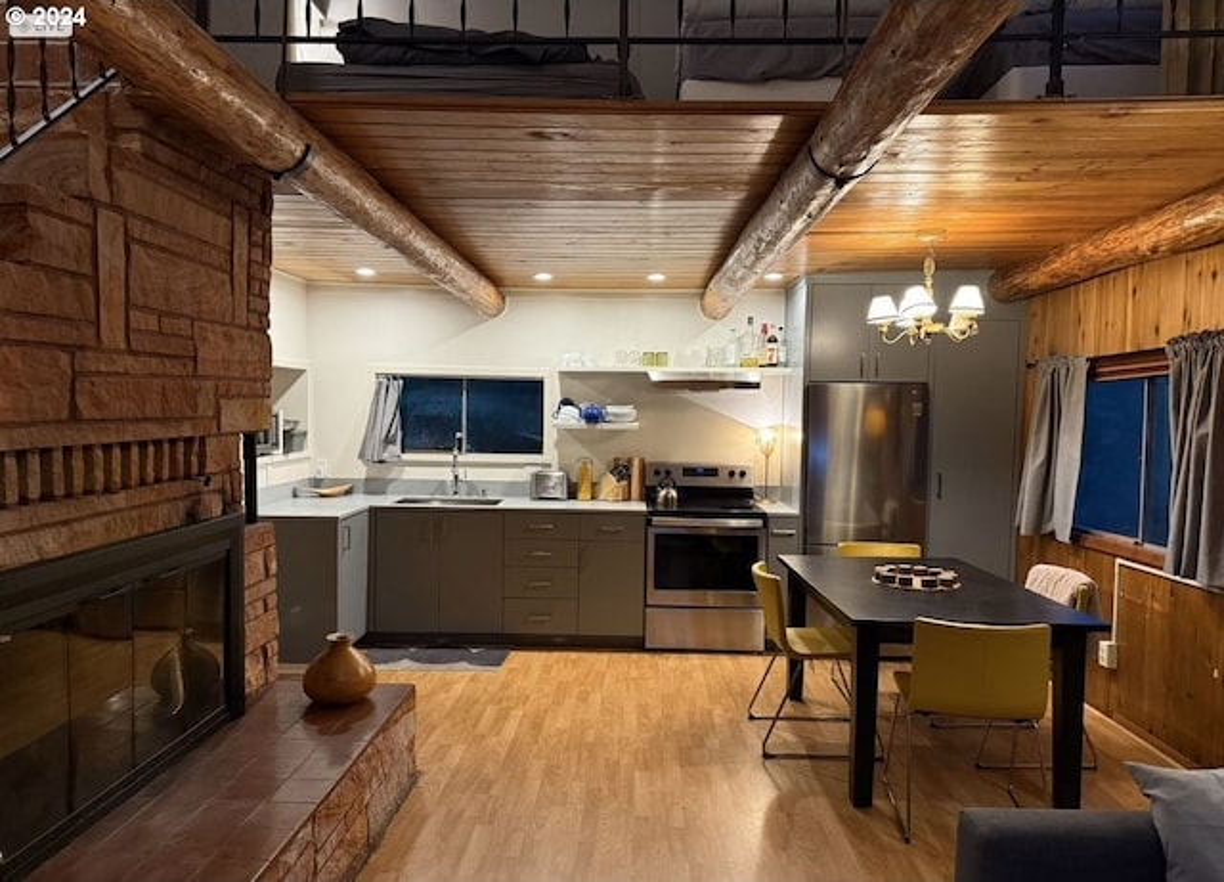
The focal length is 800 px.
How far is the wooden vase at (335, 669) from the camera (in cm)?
300.2
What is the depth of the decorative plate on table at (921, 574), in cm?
359.8
